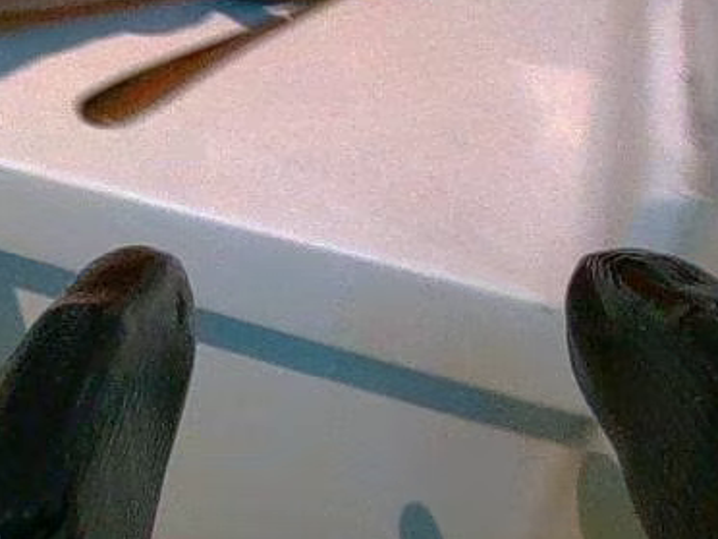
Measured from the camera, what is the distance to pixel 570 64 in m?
0.254

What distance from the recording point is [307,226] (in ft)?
0.625

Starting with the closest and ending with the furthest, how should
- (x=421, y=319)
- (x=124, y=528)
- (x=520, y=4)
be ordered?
(x=124, y=528)
(x=421, y=319)
(x=520, y=4)

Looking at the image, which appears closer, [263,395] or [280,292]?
[280,292]

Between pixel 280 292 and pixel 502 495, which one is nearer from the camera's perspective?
pixel 280 292

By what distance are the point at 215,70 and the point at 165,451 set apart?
0.172 m

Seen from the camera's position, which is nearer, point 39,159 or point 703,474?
point 703,474

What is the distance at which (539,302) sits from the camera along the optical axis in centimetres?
17.8

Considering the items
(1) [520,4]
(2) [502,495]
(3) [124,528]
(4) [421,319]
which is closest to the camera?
(3) [124,528]

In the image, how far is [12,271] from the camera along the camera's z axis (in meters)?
0.250

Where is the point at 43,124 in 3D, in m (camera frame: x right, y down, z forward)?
(-0.089, -0.041, 0.215)

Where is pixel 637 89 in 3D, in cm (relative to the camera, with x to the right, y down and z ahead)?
(7.0, -4.5, 19.7)

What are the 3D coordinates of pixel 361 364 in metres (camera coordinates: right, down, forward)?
(0.001, 0.027, 0.227)

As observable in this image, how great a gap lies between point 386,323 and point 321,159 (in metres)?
0.049

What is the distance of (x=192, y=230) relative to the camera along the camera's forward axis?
195mm

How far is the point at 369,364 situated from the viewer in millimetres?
226

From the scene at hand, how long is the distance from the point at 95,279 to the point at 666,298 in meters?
0.062

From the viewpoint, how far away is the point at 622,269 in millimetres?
93

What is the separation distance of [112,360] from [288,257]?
0.395ft

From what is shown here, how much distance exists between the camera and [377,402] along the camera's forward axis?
0.237 m

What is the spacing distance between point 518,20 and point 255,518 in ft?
0.703

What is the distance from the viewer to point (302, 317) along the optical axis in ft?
0.667

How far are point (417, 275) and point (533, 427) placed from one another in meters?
0.067
